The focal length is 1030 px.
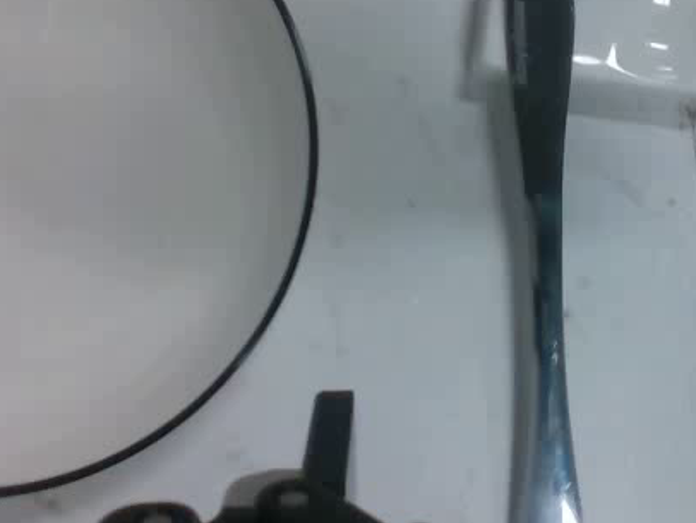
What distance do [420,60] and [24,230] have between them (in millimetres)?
121

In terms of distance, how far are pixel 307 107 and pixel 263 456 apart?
3.88 inches

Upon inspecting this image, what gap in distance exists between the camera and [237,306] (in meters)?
0.292

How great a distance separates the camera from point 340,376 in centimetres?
29.3

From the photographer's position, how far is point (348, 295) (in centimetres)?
29.4

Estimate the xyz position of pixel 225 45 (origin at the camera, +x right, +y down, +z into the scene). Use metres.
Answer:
(-0.035, -0.061, 0.295)

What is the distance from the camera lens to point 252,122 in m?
0.294

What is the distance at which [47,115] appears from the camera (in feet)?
0.979

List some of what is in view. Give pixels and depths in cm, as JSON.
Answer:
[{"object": "knife", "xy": [539, 237], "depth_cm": 28.9}]

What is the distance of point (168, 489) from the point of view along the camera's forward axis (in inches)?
11.56

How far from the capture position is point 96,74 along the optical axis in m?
0.298

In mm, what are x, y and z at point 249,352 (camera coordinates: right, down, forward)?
(-27, 25, 285)

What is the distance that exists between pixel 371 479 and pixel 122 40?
142mm

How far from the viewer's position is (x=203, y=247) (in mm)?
294

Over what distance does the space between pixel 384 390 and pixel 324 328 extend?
0.080 feet
